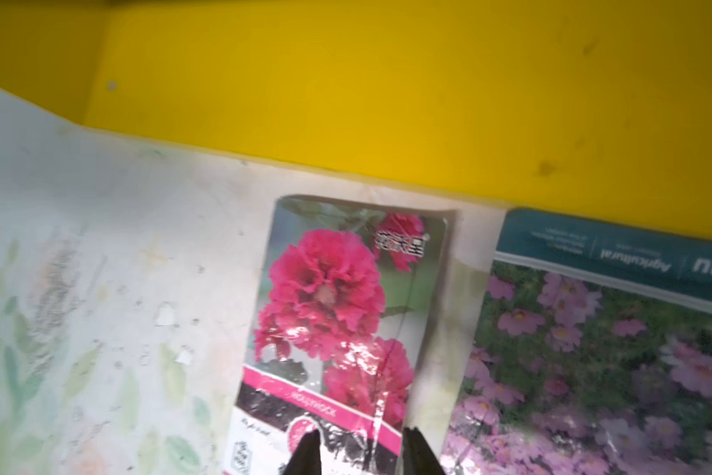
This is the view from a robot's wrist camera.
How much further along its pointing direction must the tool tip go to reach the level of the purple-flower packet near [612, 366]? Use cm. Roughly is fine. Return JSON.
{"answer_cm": 3}
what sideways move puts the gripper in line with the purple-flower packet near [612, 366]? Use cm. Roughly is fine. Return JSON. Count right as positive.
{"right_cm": 11}
